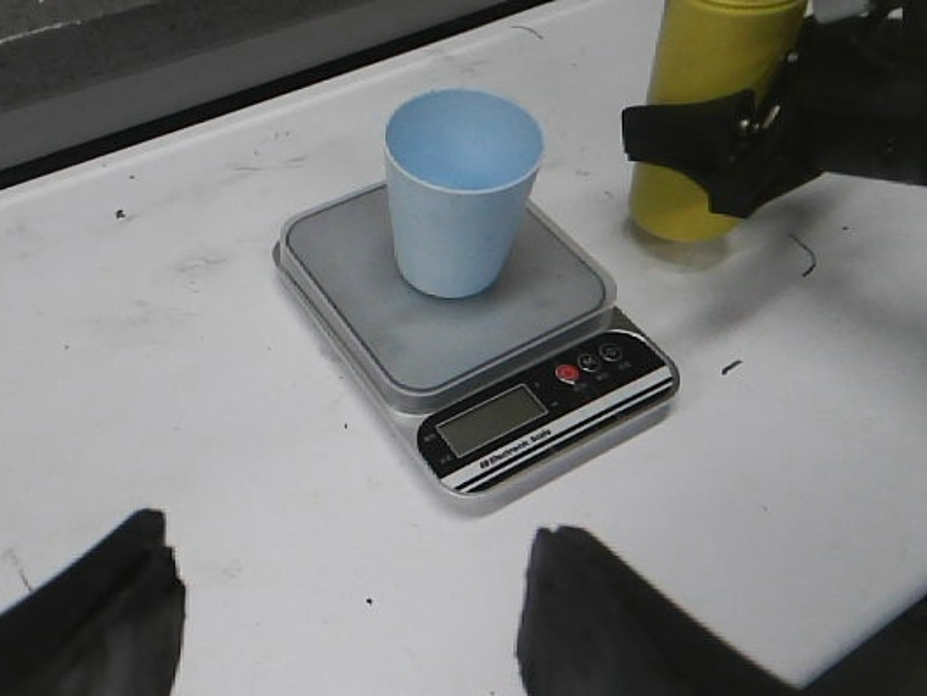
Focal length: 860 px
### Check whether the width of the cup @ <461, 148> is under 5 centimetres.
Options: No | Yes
No

